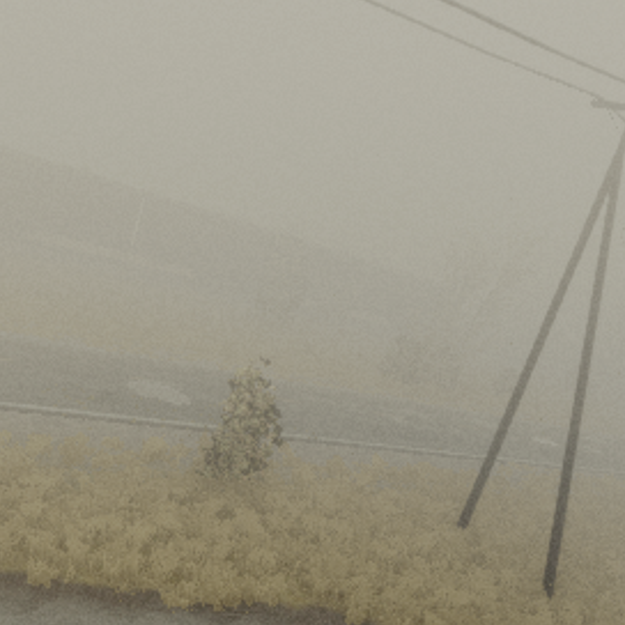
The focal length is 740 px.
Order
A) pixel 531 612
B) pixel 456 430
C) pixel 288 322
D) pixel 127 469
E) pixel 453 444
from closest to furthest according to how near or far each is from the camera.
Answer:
pixel 531 612
pixel 127 469
pixel 453 444
pixel 456 430
pixel 288 322

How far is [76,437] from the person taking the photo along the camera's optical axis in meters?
17.6

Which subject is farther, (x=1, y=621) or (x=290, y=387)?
(x=290, y=387)

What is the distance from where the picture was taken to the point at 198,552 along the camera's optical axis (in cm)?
1478

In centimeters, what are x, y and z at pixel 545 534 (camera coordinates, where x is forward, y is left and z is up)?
(2042, -693, -663)

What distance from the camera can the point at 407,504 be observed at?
20.9m

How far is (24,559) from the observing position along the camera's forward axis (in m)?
13.0

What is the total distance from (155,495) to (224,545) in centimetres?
231

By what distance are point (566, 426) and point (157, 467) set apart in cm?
3170

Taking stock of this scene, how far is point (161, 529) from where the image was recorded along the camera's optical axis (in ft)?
48.8

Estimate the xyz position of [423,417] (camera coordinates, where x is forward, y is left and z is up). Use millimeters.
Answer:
(32388, -5129, -4884)

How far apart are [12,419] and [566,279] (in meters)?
14.3

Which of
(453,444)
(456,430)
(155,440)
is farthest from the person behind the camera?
(456,430)

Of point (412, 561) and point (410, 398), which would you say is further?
point (410, 398)

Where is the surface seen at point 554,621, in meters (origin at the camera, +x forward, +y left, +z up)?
(15.48, -5.54, -7.09)

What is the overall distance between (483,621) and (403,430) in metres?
14.4

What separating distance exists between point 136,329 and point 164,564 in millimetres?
19868

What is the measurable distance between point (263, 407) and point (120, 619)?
5.99m

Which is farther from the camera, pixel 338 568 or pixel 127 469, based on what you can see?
pixel 127 469
